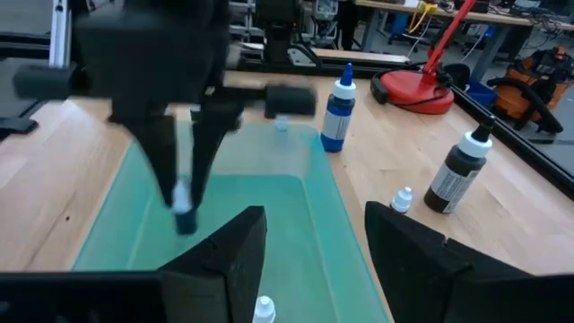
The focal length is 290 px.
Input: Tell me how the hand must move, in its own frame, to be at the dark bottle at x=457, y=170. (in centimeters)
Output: It's 16.0 cm right, 5.4 cm down and 17.6 cm forward.
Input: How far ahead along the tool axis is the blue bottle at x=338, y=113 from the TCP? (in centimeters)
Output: Estimated 26.4 cm.
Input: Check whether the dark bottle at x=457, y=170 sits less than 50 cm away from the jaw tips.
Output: yes
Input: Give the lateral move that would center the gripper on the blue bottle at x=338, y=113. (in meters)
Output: It comes to 0.050 m right.
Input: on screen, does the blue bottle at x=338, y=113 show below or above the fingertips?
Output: The blue bottle at x=338, y=113 appears above the fingertips in the shot.
